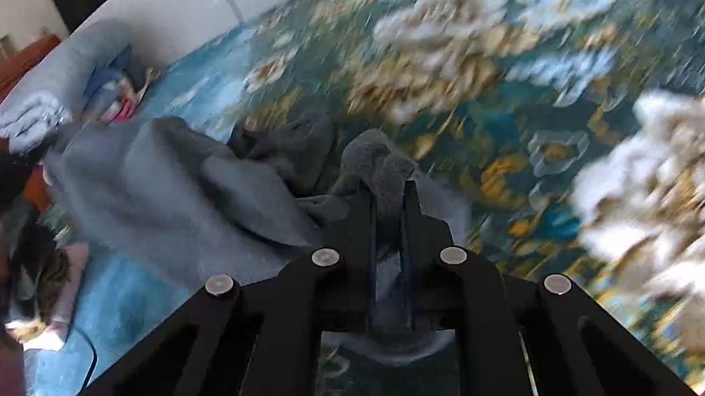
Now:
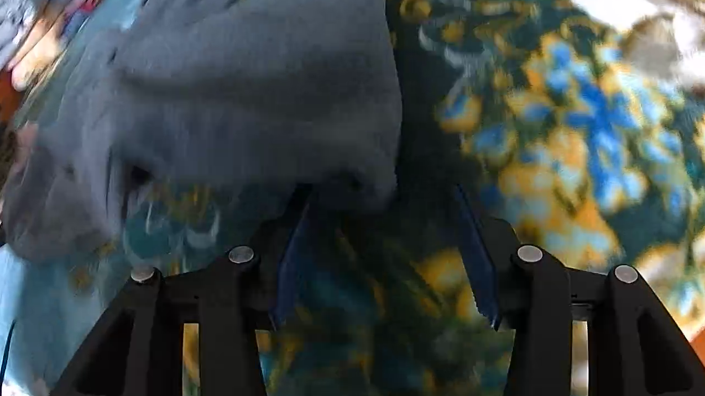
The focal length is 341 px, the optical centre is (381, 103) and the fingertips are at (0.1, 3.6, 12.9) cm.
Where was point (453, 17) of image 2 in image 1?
[497, 258]
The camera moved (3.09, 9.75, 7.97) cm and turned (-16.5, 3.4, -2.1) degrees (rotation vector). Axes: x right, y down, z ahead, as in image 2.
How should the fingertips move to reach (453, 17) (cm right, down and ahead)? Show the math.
In image 1: (497, 258)
Lens distortion: too large to triangulate
Depth: about 18.0 cm
Right of the camera: about 3.9 cm
Down from the camera: about -4.7 cm
Offset = (right, down, depth) - fingertips = (3.9, -4.7, 18.0) - (0.1, 3.6, 12.9) = (3.8, -8.3, 5.1) cm
Would closing now pinch that exact spot? no
